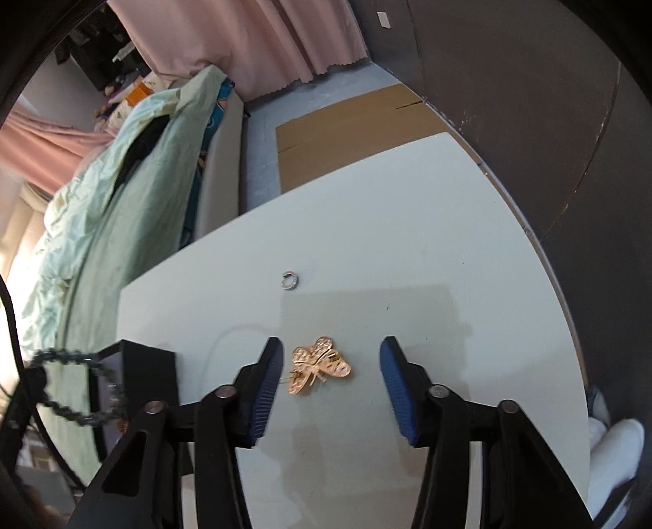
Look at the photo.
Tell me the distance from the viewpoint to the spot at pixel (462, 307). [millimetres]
about 130 mm
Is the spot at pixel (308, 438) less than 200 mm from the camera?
yes
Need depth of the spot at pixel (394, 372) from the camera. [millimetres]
about 97 mm
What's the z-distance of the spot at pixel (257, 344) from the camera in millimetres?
about 169 mm
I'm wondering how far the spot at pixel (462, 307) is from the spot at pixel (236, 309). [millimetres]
about 160 mm
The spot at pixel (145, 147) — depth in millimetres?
about 479 mm
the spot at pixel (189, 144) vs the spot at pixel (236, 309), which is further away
the spot at pixel (189, 144)
